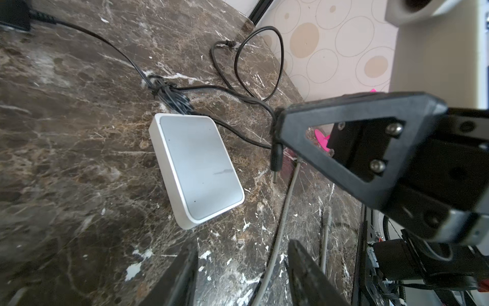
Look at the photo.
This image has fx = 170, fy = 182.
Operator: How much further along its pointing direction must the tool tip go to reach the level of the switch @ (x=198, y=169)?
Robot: approximately 7.8cm
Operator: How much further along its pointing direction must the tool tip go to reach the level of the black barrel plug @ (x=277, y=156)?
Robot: approximately 2.9cm
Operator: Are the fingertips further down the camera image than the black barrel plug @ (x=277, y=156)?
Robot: yes
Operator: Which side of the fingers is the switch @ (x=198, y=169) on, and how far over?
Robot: left 4.0cm
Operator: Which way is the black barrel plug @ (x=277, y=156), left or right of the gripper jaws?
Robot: right
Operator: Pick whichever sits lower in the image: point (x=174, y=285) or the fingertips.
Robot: point (x=174, y=285)
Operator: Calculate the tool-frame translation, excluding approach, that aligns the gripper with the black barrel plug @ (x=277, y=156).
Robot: right 2.2cm, up 4.0cm
